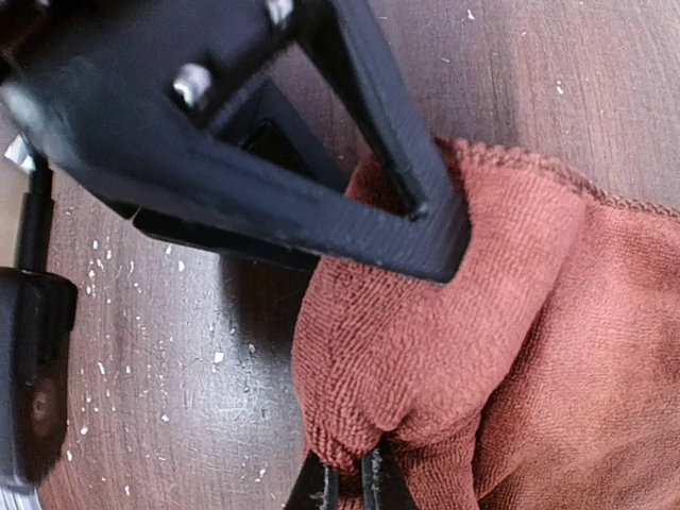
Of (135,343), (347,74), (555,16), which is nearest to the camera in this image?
(347,74)

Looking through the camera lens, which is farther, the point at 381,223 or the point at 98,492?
the point at 98,492

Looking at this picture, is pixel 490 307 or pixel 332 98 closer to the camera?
pixel 490 307

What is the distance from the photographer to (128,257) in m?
0.145

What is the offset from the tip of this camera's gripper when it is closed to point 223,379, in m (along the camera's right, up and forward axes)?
(-0.049, 0.005, 0.037)

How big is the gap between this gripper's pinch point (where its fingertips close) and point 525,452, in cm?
5.7

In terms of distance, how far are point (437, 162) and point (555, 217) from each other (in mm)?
33

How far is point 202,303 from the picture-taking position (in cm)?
13.3

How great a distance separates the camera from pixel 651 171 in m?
0.098

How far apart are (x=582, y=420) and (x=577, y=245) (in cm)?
5.7

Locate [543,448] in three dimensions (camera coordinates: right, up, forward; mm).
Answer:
(64, -63, 92)

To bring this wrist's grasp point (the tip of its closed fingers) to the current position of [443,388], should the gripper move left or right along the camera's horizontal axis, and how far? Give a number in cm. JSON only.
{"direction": "right", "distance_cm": 2.0}

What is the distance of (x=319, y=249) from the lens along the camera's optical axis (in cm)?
6.7

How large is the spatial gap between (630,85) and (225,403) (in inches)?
8.12

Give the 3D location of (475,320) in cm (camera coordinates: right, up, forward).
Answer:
(2.9, -1.5, 7.7)

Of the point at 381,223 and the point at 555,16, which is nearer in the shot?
the point at 381,223

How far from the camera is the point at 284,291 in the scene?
0.126 meters

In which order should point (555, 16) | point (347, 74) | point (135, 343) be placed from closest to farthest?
point (347, 74) → point (555, 16) → point (135, 343)

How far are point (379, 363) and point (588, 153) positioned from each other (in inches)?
4.09

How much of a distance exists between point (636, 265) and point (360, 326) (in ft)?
0.316

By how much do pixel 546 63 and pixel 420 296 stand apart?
10.8cm

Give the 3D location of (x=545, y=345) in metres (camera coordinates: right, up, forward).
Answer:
(0.061, -0.028, 0.096)

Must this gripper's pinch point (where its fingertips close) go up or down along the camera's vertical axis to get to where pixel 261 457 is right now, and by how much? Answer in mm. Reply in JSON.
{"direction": "down", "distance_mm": 25}

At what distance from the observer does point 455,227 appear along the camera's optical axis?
0.270 ft

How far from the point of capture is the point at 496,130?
11.4 centimetres

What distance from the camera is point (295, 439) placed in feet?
0.394

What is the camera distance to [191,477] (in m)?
0.129
